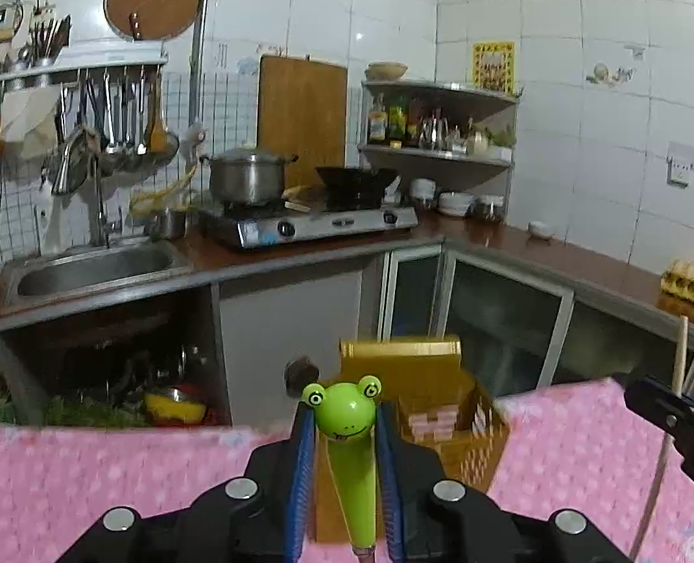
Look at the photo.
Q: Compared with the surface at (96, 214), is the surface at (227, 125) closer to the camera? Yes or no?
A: No.
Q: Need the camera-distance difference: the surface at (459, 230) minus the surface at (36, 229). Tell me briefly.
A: The surface at (459, 230) sits 54 cm further back.
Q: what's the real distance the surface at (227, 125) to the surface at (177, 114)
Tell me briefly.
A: Somewhere around 21 cm.
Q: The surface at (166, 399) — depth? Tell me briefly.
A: Maybe 107 cm.
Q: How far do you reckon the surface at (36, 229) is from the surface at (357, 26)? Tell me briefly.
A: It's about 160 cm.
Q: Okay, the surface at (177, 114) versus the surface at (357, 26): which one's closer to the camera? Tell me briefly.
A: Should be the surface at (177, 114).
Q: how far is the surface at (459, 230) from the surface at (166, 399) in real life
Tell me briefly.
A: The distance is about 126 cm.
